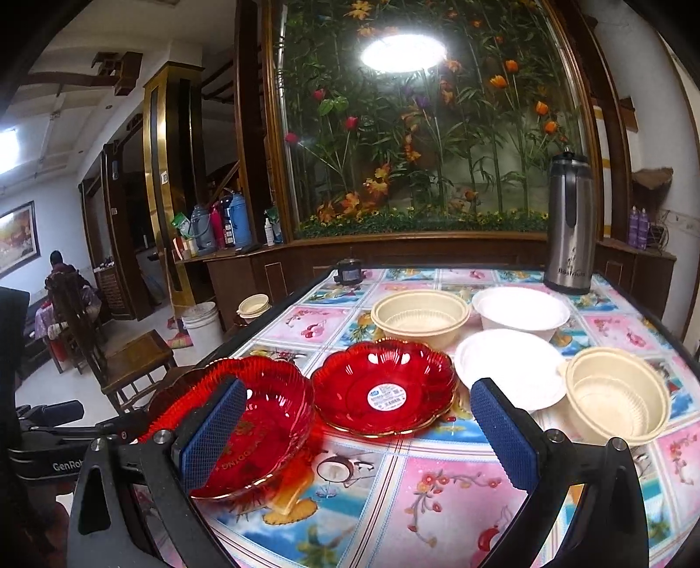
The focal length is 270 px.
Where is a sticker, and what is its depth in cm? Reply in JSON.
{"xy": [385, 389], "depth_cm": 29.7}
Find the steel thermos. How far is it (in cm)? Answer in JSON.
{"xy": [569, 227], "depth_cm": 40.4}
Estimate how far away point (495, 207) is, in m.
1.197
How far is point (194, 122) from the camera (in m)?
1.627
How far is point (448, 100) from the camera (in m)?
1.014
